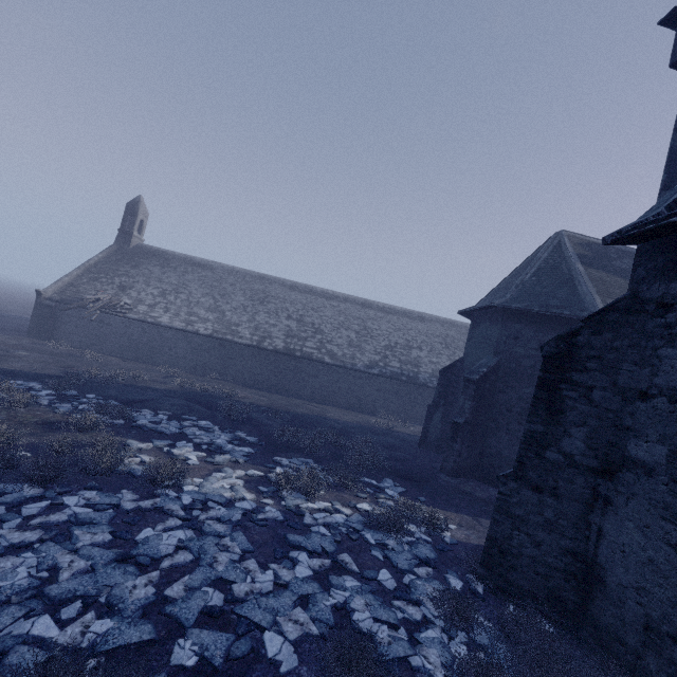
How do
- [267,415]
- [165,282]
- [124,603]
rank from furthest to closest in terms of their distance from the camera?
1. [165,282]
2. [267,415]
3. [124,603]

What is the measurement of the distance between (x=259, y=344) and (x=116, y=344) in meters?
9.83

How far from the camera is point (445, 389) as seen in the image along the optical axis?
17125mm

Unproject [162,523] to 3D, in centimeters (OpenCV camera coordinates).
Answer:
(-328, 344, 630)

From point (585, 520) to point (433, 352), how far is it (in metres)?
22.1

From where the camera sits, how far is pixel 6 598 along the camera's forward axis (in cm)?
417

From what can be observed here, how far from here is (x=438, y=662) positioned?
4664 mm

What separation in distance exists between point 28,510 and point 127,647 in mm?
3494

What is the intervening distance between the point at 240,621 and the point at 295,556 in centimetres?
166

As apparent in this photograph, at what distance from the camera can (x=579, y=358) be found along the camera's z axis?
6402 millimetres

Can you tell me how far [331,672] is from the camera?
3.82 m

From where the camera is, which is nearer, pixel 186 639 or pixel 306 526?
pixel 186 639

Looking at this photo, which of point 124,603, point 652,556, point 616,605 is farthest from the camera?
point 616,605

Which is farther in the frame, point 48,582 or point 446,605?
point 446,605

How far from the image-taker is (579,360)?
21.0ft

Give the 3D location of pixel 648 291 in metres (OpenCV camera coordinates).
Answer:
(5.48, -0.83, 5.97)

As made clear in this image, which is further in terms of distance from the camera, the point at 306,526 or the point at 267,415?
the point at 267,415

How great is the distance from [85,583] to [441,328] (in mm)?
29382

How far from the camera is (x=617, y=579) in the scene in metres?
5.38

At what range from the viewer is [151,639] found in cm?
407

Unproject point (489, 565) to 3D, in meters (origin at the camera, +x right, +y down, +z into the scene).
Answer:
(2.99, 4.51, 6.72)

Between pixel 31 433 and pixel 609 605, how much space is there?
13.0 m

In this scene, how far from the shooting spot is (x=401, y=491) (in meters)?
10.6
